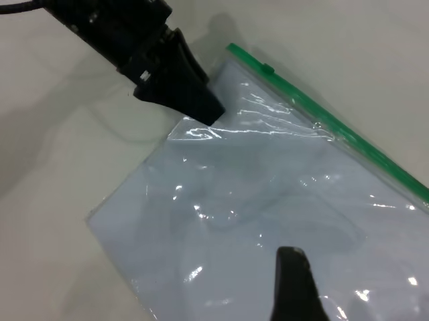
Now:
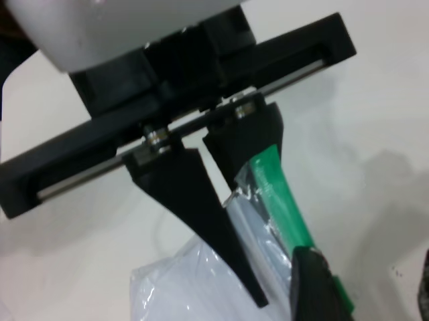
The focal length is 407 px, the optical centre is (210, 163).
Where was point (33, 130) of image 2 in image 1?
out of view
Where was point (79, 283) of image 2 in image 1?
[15, 241]
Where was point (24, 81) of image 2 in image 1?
out of view
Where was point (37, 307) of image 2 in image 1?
out of view
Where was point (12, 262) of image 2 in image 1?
out of view
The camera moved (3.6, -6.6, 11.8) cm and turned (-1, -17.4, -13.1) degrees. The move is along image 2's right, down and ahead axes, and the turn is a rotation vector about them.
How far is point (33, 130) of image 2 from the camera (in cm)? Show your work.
Match in image 1: out of view, so can't triangulate
Estimated depth ≈ 52.9 cm
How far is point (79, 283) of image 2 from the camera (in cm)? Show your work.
Match in image 1: (15, 241)
Lens distortion: small
Without the rotation = (15, 241) rotated by (1, 17.4, 13.1) degrees = (140, 198)
Shift in y = 198 − 283 = -85 px
Pixels from centre = 198 − 163 = 35 px
Depth = (focal length × move down − pixels from centre × move ahead) ÷ shift = (407 × (-6.6) − 35 × 11.8) ÷ (-85) = (-2686.2 − 413) ÷ (-85) = -3099.2 ÷ (-85) = 36.5 cm
